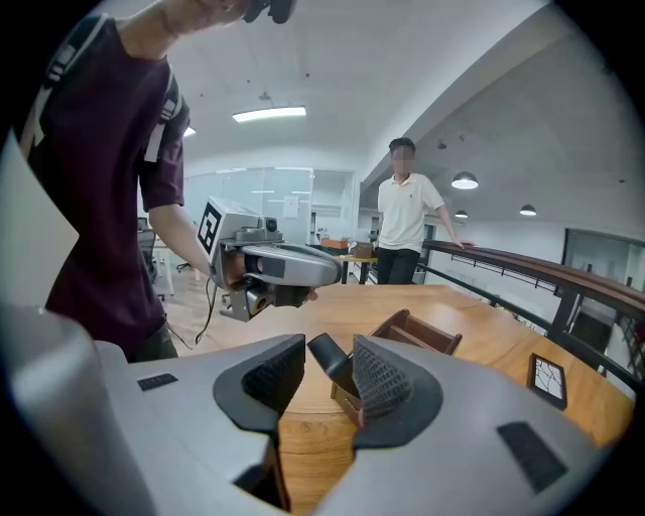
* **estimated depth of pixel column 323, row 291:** 2.2ft
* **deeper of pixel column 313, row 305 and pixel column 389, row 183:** Pixel column 389, row 183
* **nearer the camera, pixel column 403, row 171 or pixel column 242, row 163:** Pixel column 403, row 171
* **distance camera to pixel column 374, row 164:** 8.8ft
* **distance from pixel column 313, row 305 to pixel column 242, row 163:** 14.9ft
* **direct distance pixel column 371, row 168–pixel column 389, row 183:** 6.7ft
